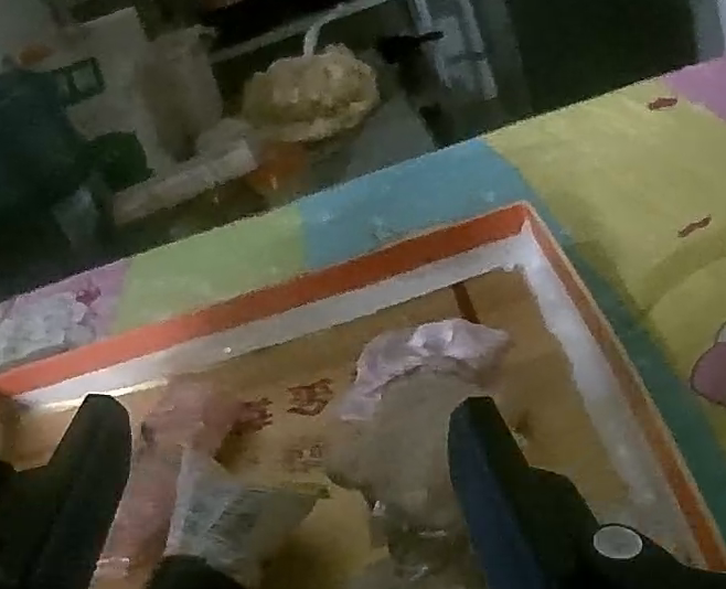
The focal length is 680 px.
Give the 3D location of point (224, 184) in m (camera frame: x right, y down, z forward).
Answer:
(-0.213, -0.168, 1.023)

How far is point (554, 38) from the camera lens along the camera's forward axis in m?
1.784

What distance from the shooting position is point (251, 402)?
29.8 cm

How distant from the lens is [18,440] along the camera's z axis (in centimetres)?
32.3

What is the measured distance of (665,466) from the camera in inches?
7.24

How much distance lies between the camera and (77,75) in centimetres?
122.8

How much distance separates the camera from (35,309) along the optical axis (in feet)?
1.485

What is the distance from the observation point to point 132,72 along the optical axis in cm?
127.2

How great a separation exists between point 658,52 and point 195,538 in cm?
209.4

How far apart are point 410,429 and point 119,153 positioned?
1173mm

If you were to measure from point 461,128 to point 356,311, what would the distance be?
5.643 feet

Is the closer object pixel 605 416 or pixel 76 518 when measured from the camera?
pixel 76 518

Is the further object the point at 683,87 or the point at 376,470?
the point at 683,87

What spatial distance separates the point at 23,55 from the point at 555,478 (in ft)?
4.501

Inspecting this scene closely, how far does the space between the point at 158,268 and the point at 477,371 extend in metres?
0.277

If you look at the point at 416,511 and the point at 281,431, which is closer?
the point at 416,511

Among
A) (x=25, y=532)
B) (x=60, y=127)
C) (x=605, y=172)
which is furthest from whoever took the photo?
(x=60, y=127)

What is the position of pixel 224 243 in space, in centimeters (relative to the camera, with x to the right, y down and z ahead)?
(-9.0, -3.3, 43.8)

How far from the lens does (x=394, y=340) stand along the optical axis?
25.2 cm

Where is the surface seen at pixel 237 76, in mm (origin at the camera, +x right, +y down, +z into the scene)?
(-365, -641, 1909)

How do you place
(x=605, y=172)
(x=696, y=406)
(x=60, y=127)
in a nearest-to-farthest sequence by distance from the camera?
(x=696, y=406)
(x=605, y=172)
(x=60, y=127)

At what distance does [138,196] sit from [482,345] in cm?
89.7

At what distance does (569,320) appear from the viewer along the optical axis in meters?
0.261
